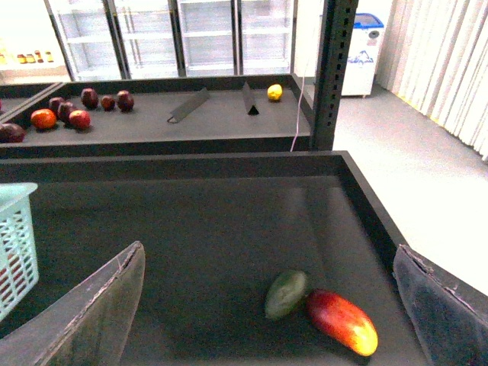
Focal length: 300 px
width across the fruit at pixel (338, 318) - 60 millimeters
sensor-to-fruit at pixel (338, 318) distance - 464 millimeters
